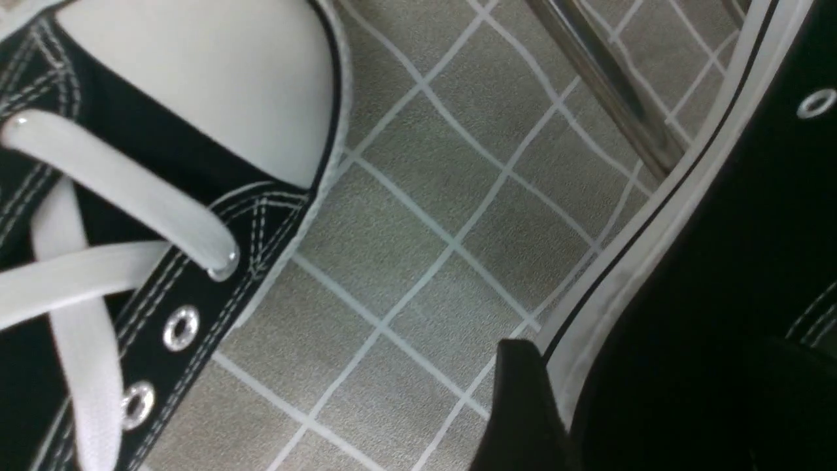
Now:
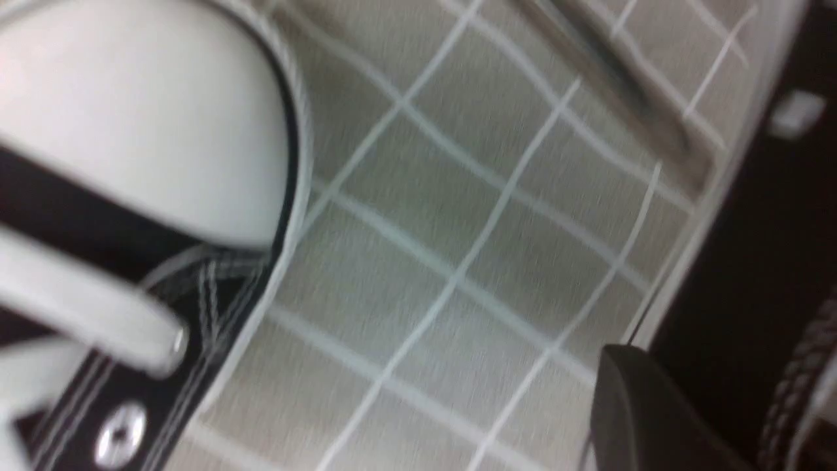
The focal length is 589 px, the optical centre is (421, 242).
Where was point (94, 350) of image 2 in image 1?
[174, 246]
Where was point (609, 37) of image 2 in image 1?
[606, 44]
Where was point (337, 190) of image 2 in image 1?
[360, 155]
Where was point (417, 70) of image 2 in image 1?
[436, 56]
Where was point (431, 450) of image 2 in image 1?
[420, 393]
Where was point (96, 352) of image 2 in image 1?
[176, 247]
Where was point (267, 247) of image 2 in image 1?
[307, 188]
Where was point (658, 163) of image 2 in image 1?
[639, 161]
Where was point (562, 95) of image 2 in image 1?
[560, 92]
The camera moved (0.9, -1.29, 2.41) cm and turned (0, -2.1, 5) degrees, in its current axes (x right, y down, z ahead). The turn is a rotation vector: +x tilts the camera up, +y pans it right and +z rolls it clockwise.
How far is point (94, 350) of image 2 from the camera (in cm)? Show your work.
In image 1: (174, 246)
Lens distortion: small
Without the rotation = (174, 246) rotated by (0, 2.1, -5) degrees = (200, 266)
Disparity in x = 200 − 94 = 106 px
Pixels from centre = 200 − 421 = -221 px
Depth = (focal length × move right − pixels from centre × move ahead) ÷ disparity = (589 × 0.9 − (-221) × 2.41) ÷ 106 = (530.1 − (-532.61)) ÷ 106 = 1062.71 ÷ 106 = 10.0 cm
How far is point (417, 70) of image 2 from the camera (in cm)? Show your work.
In image 1: (436, 56)
Lens distortion: small
Without the rotation = (436, 56) rotated by (0, 2.1, -5) degrees = (441, 54)
Disparity in x = 441 − 417 = 24 px
Pixels from centre = 441 − 421 = 20 px
Depth = (focal length × move right − pixels from centre × move ahead) ÷ disparity = (589 × 0.9 − 20 × 2.41) ÷ 24 = (530.1 − 48.2) ÷ 24 = 481.9 ÷ 24 = 20.1 cm
